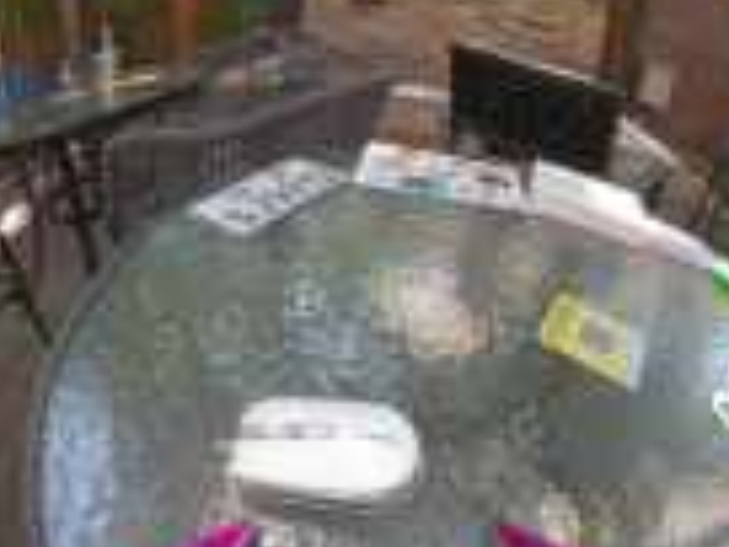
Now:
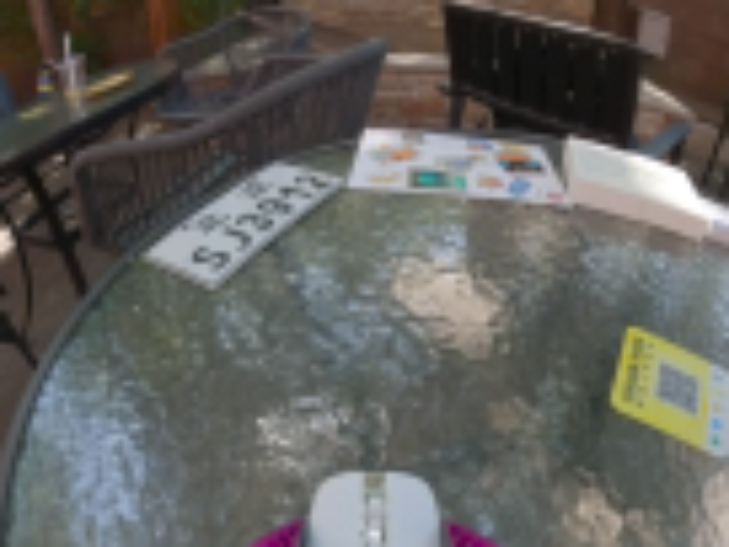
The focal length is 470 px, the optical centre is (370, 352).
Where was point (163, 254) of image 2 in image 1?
[201, 212]
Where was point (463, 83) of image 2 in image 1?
[460, 116]
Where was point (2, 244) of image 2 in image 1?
[15, 218]
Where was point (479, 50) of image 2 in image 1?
[477, 88]
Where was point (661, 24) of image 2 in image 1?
[666, 77]
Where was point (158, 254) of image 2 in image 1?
[197, 212]
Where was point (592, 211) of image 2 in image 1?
[544, 216]
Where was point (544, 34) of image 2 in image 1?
[534, 77]
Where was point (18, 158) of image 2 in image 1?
[54, 133]
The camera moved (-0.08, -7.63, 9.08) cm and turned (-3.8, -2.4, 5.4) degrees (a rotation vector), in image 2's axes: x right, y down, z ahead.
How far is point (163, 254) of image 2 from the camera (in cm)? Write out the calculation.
Match in image 1: (201, 212)
Lens distortion: too large to triangulate
Depth ~ 34.3 cm
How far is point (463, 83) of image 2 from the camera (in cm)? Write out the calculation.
Match in image 1: (460, 116)
Lens distortion: too large to triangulate
Depth ~ 98.5 cm
